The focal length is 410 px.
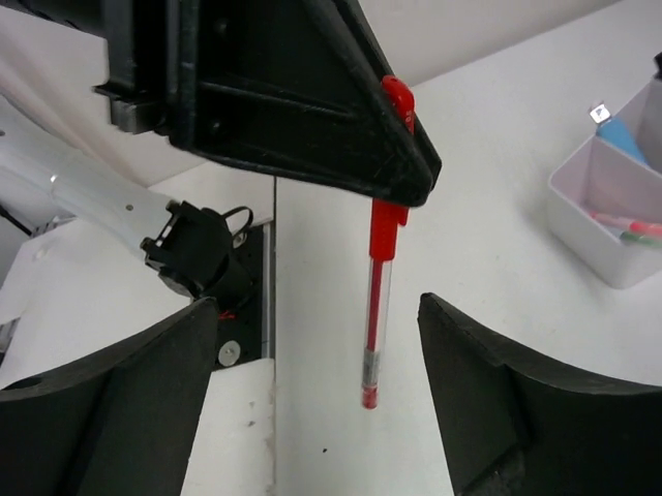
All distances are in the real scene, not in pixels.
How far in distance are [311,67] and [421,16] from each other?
526mm

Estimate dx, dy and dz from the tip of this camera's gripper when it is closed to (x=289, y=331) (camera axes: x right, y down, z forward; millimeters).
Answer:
(-45, 73, 319)

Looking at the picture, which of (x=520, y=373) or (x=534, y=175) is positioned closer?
(x=520, y=373)

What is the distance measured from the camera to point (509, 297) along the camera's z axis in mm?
385

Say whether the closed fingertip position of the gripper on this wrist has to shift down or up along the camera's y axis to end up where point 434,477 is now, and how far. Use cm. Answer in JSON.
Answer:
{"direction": "down", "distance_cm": 16.6}

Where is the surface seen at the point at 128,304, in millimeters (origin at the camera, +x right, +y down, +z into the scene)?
(-307, 81, 611)

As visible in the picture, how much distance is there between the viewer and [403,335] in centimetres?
40.7

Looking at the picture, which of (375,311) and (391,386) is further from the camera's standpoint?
(391,386)

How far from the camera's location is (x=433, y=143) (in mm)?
535

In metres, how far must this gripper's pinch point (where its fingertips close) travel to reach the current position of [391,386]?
0.267

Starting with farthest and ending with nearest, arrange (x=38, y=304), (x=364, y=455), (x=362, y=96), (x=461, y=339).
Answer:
1. (x=38, y=304)
2. (x=364, y=455)
3. (x=362, y=96)
4. (x=461, y=339)

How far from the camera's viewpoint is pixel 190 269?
411mm

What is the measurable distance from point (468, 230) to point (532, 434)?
1.307 feet

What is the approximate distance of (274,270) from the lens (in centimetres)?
53.0

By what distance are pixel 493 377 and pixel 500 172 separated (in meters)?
0.435

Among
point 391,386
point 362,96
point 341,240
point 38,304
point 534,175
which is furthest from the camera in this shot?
point 38,304

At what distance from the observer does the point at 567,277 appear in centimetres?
37.3

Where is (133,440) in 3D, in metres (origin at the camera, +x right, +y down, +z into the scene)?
(-0.042, 0.040, 0.085)

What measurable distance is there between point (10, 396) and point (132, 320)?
58.1 cm

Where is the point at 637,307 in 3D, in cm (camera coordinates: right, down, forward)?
(25.4, 4.7, 33.6)

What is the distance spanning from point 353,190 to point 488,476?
0.091m

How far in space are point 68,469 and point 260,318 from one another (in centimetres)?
42.7

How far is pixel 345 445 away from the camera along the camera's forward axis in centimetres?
37.2

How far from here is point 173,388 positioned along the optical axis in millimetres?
106

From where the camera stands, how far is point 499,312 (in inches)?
15.02

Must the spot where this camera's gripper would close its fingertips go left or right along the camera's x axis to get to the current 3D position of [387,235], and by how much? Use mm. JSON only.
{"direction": "right", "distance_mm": 26}

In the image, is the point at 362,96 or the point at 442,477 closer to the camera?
the point at 362,96
